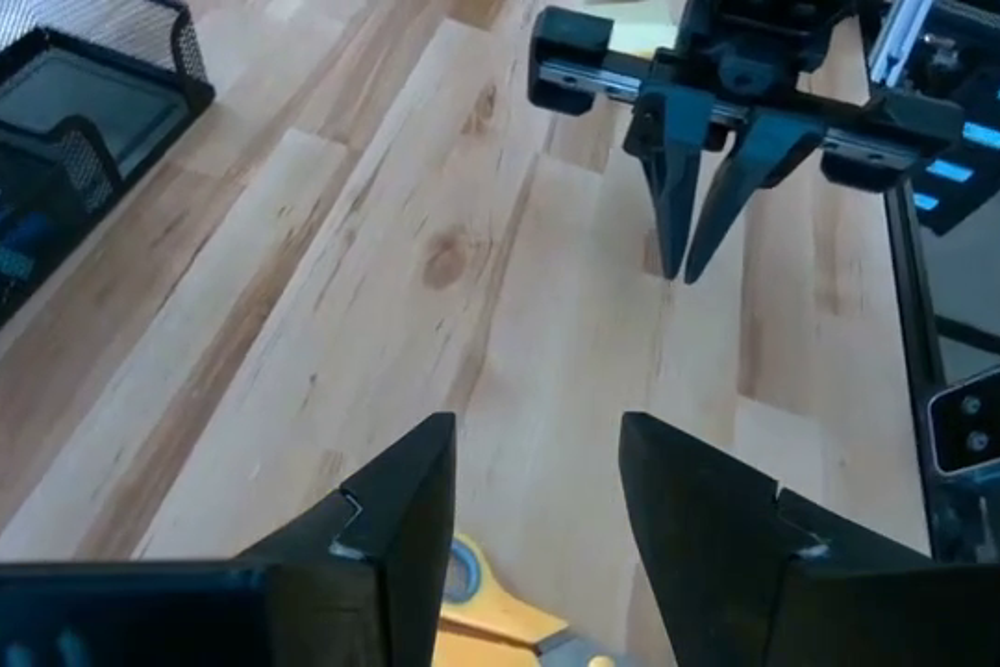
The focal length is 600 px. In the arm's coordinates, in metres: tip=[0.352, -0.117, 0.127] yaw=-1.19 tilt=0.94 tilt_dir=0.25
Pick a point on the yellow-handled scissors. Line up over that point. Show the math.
Yellow-handled scissors: pixel (497, 632)
Where the gripper would land: (452, 594)
Gap right in the image ≈ 0.016 m
Gap up in the image ≈ -0.014 m
Image right, in the arm's axes = (cos(yaw), sin(yaw)) = (cos(-1.19), sin(-1.19)) = (0.372, -0.928)
Image up, in the arm's axes = (-sin(yaw), cos(yaw)) = (0.928, 0.372)
Move = gap right * image right + gap up * image up = 0.016 * (0.372, -0.928) + (-0.014) * (0.928, 0.372) = (-0.007, -0.020) m
Goal = tip + move = (0.352, -0.117) + (-0.007, -0.020) = (0.345, -0.137) m
Length of the move = sqrt((-0.007)^2 + (-0.020)^2) = 0.021 m
Lined up already (within 0.02 m)? 0.021 >= 0.02, so no
